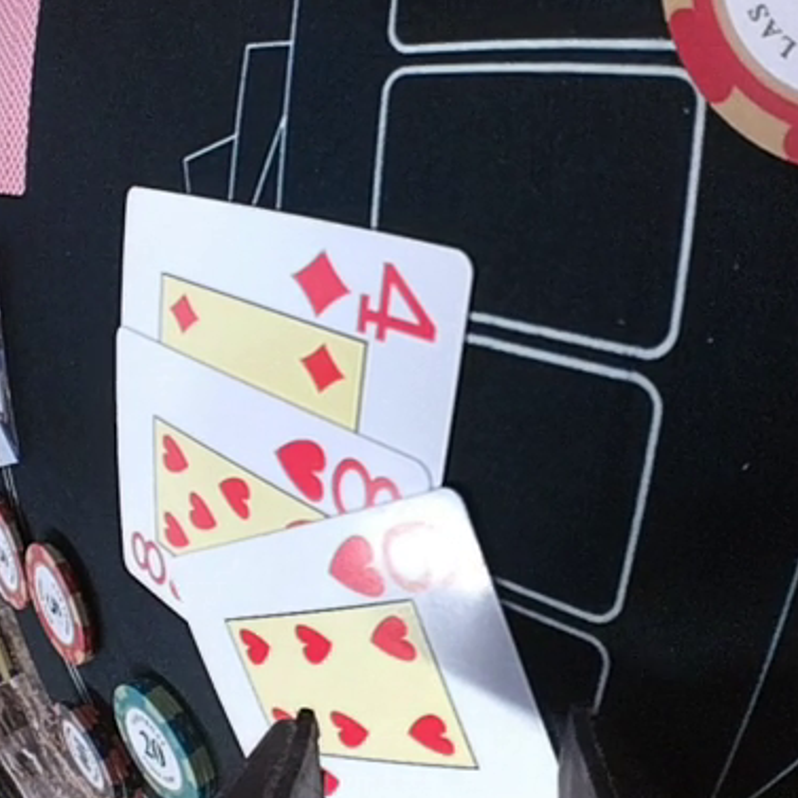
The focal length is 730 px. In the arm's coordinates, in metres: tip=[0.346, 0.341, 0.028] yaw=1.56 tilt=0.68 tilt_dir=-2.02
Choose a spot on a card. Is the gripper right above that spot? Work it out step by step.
Card: at (363, 619)
Going straight down, the gripper lands at: (489, 710)
Error right in the picture ~ -0.025 m
Error up in the picture ~ 0.009 m
Picture right, in the arm's axes = (cos(yaw), sin(yaw)) = (cos(1.56), sin(1.56)) = (0.011, 1.000)
Picture up, in the arm's axes = (-sin(yaw), cos(yaw)) = (-1.000, 0.011)
Move = error right * picture right + error up * picture up = -0.025 * (0.011, 1.000) + 0.009 * (-1.000, 0.011) = (-0.009, -0.025) m
New position = tip + move = (0.346, 0.341) + (-0.009, -0.025) = (0.337, 0.316) m
Distance to move = sqrt((-0.009)**2 + (-0.025)**2) = 0.027 m
Lined up (within 0.02 m)? 0.027 >= 0.02, so no
